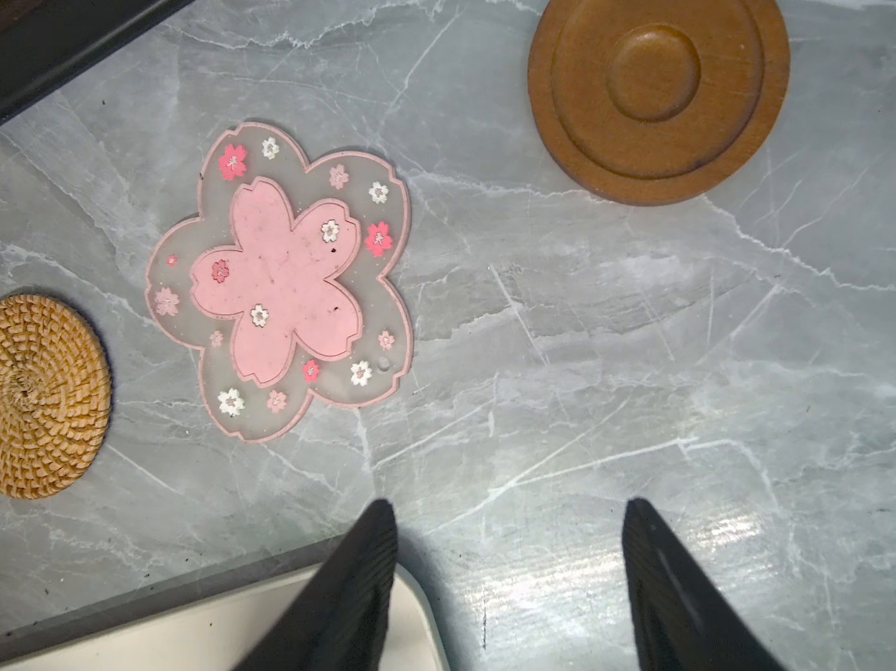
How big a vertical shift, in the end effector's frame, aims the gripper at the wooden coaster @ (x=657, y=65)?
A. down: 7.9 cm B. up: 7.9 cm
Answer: B.
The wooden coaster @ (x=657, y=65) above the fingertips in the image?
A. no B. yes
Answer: B.
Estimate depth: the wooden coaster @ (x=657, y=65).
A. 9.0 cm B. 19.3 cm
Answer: B.
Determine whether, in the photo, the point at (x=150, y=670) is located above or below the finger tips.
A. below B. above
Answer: A.
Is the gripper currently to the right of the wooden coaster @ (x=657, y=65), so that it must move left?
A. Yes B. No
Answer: B.
